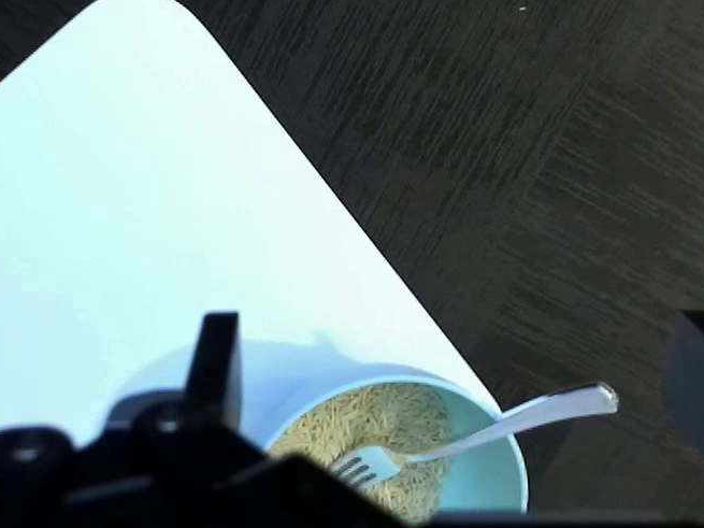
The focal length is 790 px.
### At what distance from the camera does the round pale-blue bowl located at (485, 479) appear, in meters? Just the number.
0.446

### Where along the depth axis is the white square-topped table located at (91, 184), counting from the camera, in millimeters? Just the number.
401

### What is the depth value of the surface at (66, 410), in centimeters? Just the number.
42.8

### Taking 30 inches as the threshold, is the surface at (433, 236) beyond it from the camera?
yes

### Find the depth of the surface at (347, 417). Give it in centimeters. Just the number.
43.4

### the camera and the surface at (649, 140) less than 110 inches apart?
yes

